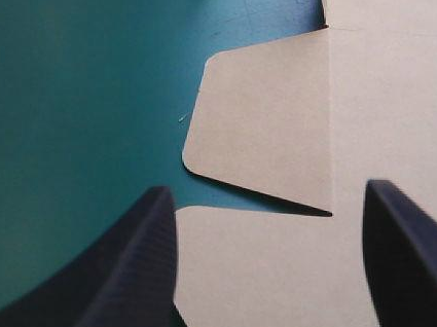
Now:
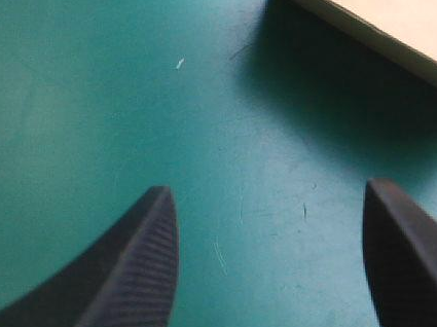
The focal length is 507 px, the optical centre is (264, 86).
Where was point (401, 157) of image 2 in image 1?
hidden
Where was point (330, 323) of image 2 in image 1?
out of view
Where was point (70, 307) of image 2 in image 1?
on the gripper
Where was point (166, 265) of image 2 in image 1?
on the gripper
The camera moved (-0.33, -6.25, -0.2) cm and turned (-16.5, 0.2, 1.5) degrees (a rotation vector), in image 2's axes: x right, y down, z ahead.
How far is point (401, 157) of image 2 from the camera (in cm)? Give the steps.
Match in image 1: hidden, so can't triangulate
Depth by eye ≈ 30.9 cm
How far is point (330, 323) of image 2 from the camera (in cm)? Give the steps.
Match in image 1: out of view, so can't triangulate
Depth by eye ≈ 26.3 cm
